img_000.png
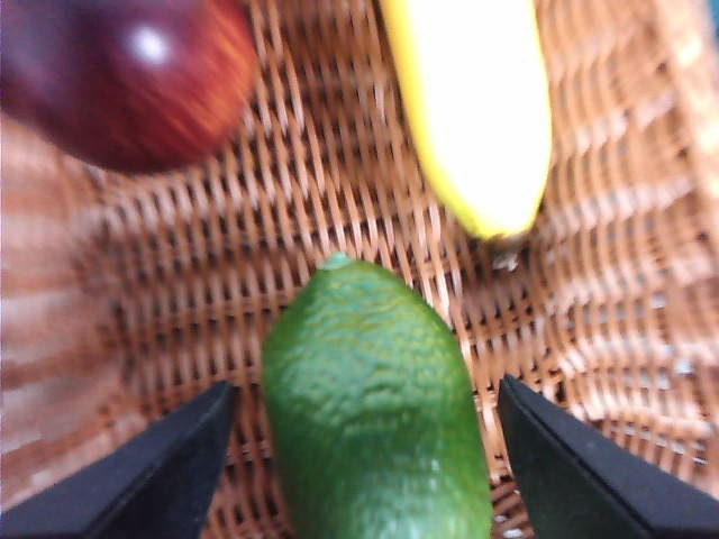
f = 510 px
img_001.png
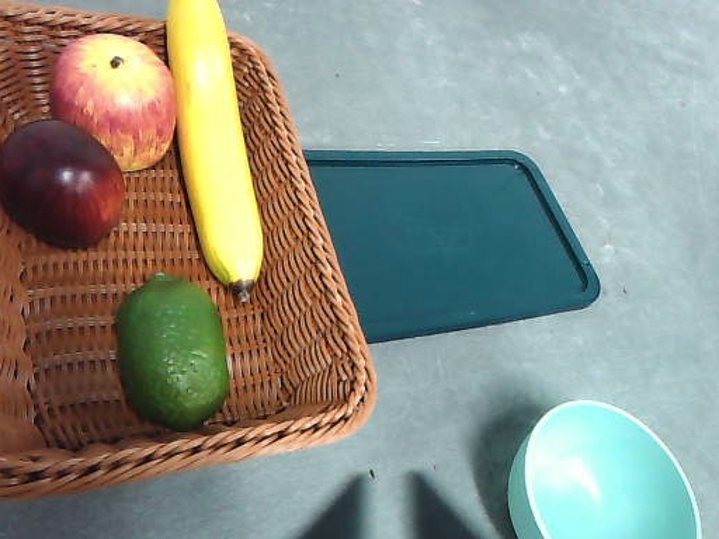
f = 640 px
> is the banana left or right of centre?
left
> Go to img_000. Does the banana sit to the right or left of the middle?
right
